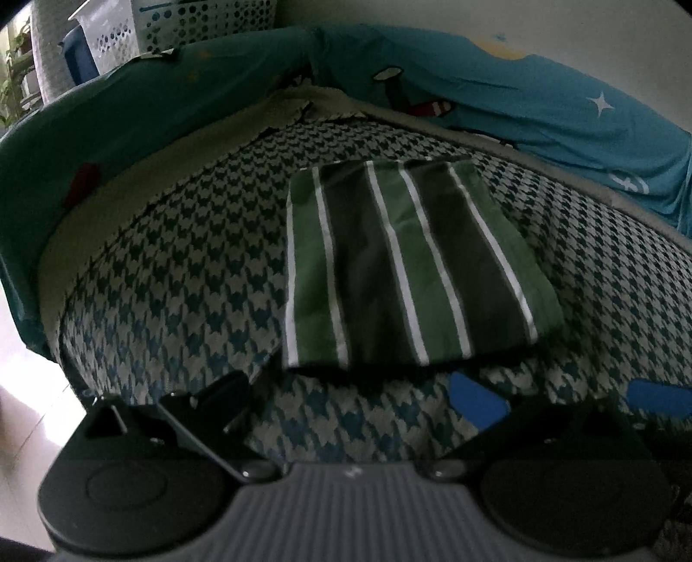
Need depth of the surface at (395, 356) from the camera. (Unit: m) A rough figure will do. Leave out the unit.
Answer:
0.18
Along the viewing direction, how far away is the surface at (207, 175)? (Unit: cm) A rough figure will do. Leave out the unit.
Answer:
33
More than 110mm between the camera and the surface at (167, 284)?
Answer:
yes
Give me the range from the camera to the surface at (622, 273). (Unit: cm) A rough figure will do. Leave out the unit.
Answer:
25
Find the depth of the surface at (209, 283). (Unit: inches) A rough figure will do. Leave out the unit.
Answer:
9
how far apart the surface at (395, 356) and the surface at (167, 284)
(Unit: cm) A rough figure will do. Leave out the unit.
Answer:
18
